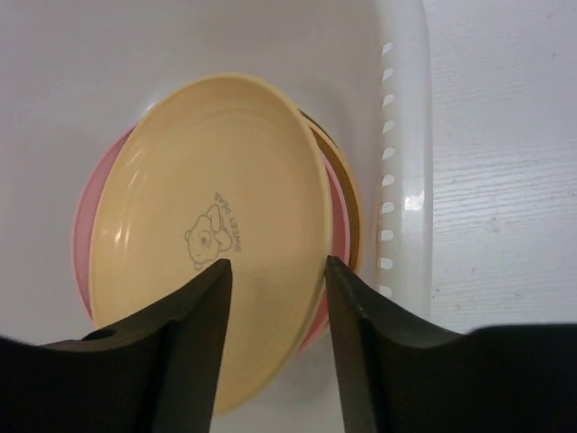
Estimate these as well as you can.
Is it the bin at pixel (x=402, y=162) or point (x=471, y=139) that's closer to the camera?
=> bin at pixel (x=402, y=162)
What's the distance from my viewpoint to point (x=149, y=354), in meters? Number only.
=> 0.065
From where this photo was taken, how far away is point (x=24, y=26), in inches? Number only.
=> 15.0
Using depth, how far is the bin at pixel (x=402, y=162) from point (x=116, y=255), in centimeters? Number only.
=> 19.5
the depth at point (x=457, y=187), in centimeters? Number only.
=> 27.9
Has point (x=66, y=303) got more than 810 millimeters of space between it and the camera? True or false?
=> false
